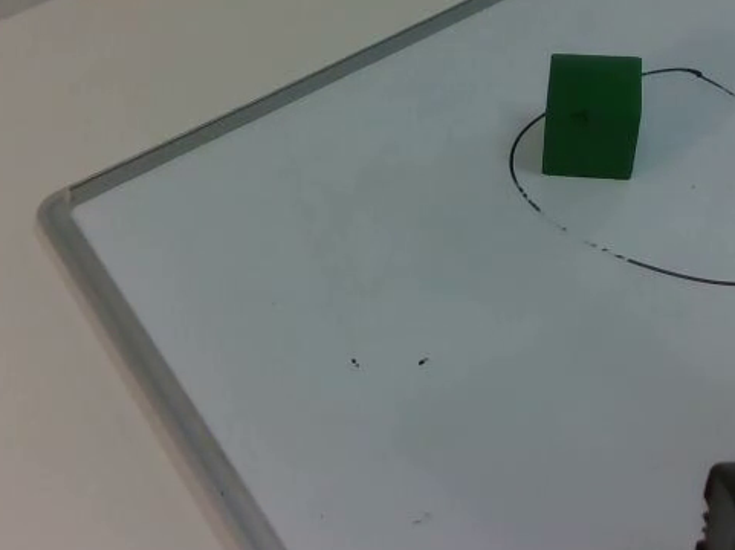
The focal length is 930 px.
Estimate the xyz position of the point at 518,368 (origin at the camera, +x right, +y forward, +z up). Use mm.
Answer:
(73, 452, -46)

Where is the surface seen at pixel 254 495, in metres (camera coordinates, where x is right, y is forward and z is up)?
(-0.050, 0.423, -0.099)

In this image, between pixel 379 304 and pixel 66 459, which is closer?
pixel 66 459

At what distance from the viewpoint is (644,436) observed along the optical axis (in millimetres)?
423

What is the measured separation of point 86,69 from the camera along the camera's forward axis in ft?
2.11

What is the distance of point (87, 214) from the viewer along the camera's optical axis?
550 mm

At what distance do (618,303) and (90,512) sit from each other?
0.27 m

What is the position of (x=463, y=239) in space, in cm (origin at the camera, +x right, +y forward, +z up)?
(5.3, 51.0, 2.0)

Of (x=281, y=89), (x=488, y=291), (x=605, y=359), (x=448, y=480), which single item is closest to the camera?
(x=448, y=480)

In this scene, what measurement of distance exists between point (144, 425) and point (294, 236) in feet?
0.44

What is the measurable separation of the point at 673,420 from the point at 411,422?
0.393ft

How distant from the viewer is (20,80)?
2.097 feet

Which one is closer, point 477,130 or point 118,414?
point 118,414

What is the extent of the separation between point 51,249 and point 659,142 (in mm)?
353

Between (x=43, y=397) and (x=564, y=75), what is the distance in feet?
1.04

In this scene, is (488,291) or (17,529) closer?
(17,529)

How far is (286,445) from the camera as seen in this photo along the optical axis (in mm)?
437

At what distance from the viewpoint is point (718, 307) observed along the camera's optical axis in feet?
1.52

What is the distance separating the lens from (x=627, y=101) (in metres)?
0.49

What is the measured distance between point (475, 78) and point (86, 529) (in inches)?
13.96

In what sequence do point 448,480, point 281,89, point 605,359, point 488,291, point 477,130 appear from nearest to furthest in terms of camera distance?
point 448,480 → point 605,359 → point 488,291 → point 477,130 → point 281,89

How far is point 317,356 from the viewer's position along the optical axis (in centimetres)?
46.9

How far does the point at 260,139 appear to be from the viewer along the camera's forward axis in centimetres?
57.9
